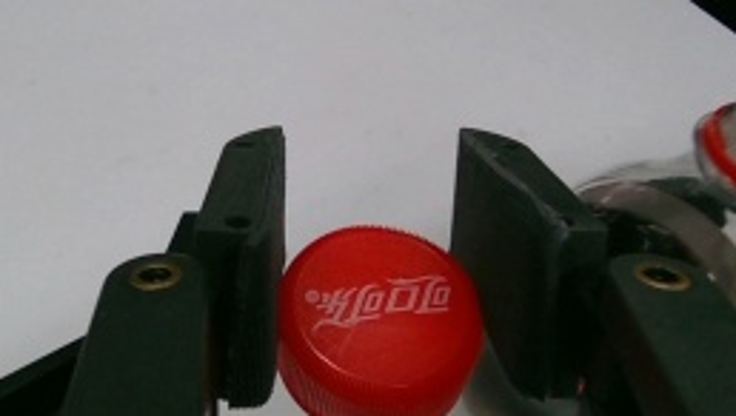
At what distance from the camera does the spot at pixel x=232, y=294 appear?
I'd estimate 8.1 centimetres.
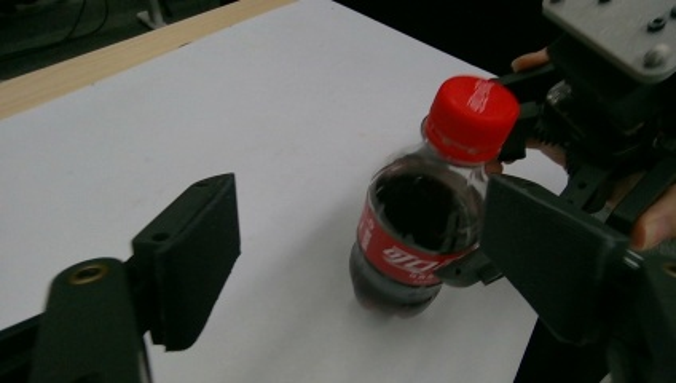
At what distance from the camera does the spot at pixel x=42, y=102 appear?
I'd estimate 38.4 centimetres.
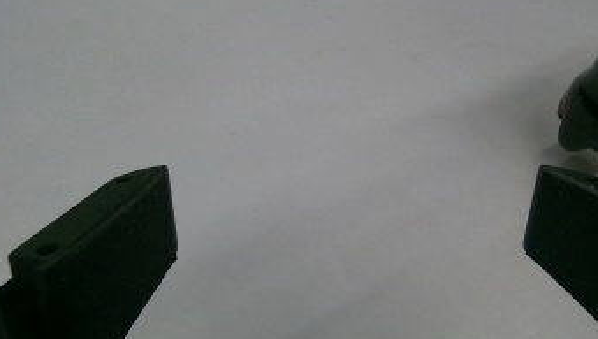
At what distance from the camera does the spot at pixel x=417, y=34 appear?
I'd estimate 32.2 centimetres.
